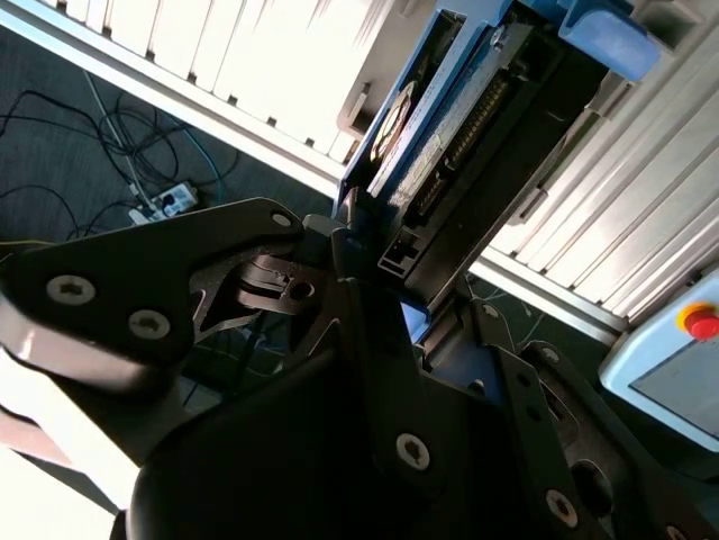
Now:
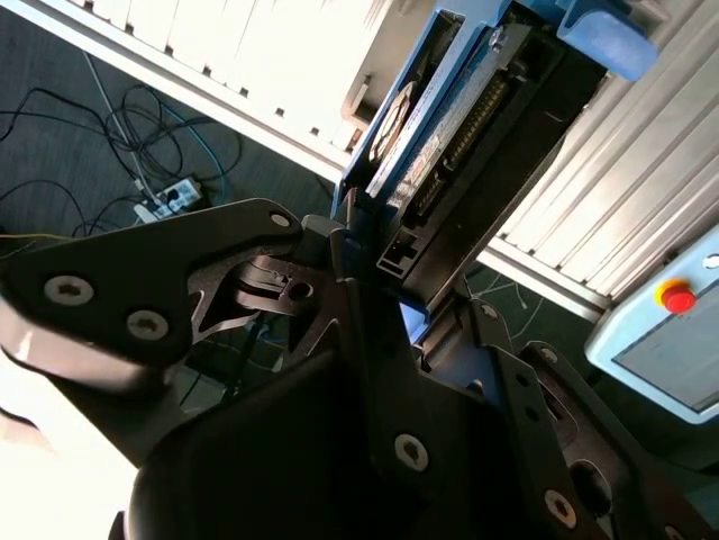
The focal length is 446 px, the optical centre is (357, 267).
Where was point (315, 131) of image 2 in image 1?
[310, 142]
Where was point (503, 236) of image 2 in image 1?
[513, 255]
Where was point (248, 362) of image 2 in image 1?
[246, 370]
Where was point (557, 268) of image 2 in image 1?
[570, 288]
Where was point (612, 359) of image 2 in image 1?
[629, 385]
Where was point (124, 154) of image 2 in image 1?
[118, 158]
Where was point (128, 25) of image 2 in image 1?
[106, 27]
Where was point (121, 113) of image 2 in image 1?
[115, 116]
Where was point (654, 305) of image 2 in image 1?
[675, 329]
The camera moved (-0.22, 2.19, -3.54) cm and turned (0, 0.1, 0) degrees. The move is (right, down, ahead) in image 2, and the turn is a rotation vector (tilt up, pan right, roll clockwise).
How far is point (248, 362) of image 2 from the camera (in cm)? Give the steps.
Same point in image 1: (246, 370)
Lens distortion: small
With the camera's turn undone = (246, 370) rotated by (0, -0.1, 0) degrees = (245, 370)
Disparity in y = 370 - 362 = 8 px, too small to triangulate
Depth by eye: about 176.3 cm
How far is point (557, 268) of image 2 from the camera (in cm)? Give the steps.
Same point in image 1: (570, 288)
Lens distortion: small
With the camera's turn undone = (570, 288) rotated by (0, -0.1, 0) degrees = (569, 288)
Disparity in y = 288 - 268 = 20 px
Pixels from centre = 288 - 267 = 21 px
Depth = (focal length * move down - pixels from centre * move ahead) / disparity = (446 * 2.19 - 21 * (-3.54)) / 20 = (976.74 - (-74.34)) / 20 = 1051.08 / 20 = 52.6 cm
